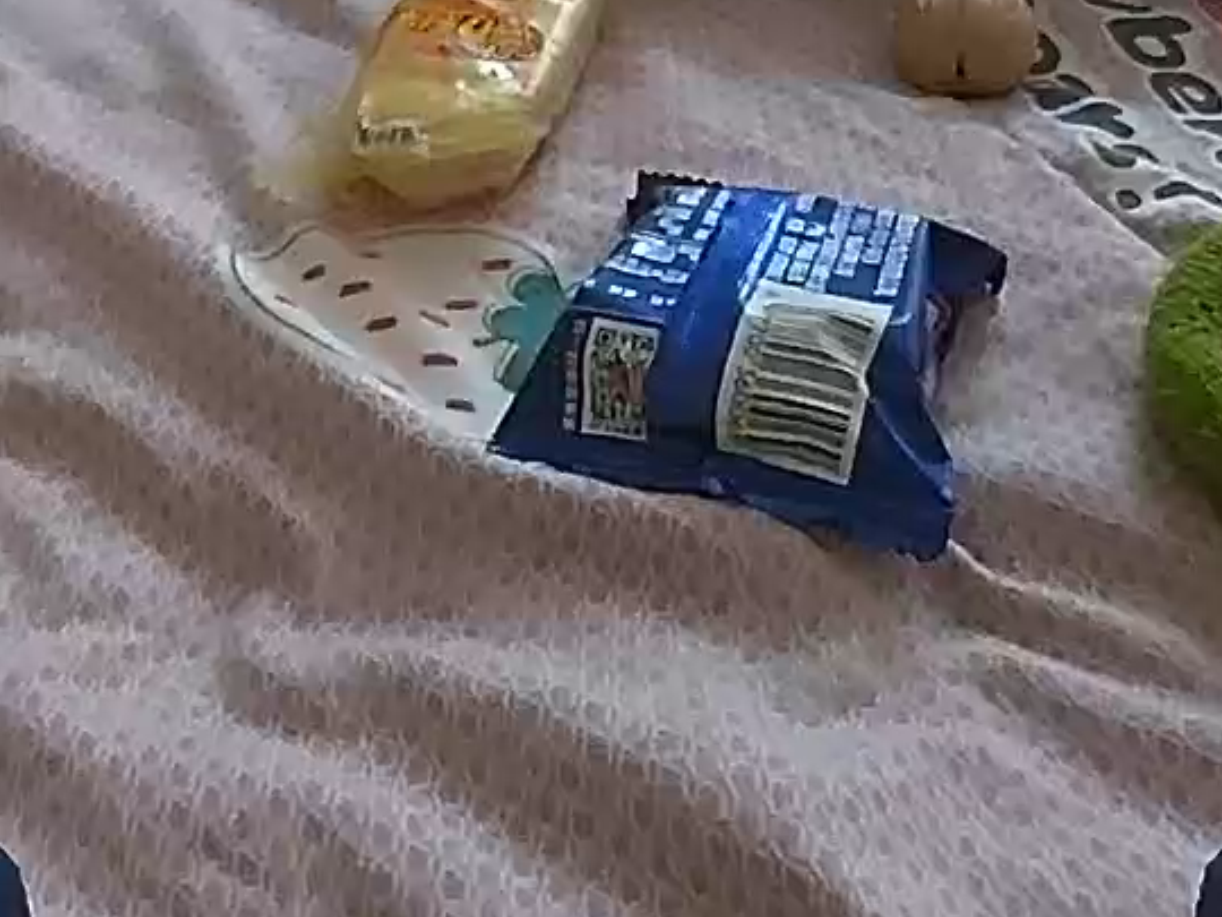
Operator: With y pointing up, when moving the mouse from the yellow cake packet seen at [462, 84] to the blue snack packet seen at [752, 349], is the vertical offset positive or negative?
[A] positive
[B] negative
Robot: B
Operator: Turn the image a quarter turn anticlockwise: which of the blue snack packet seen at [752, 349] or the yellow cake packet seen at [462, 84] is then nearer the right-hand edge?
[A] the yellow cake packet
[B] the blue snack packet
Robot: B
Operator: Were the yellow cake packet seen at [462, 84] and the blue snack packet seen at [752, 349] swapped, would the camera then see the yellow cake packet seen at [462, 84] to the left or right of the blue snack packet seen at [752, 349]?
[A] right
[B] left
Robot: A
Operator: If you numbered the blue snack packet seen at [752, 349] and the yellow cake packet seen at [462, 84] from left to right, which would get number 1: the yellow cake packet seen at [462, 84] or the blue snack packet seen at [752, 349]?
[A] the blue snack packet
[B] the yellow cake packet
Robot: B
